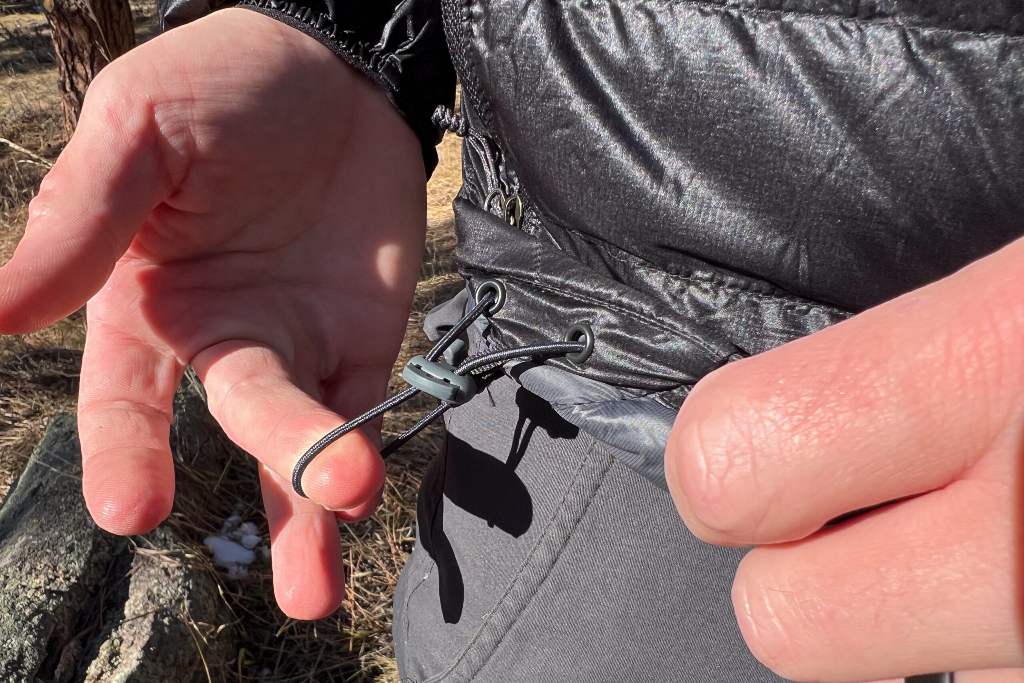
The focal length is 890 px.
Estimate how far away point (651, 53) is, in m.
0.208
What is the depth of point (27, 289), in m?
0.225
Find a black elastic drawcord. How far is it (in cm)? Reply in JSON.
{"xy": [411, 391], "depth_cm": 24.2}
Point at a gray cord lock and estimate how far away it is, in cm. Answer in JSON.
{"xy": [439, 380], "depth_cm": 23.5}
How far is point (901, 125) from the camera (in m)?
0.188
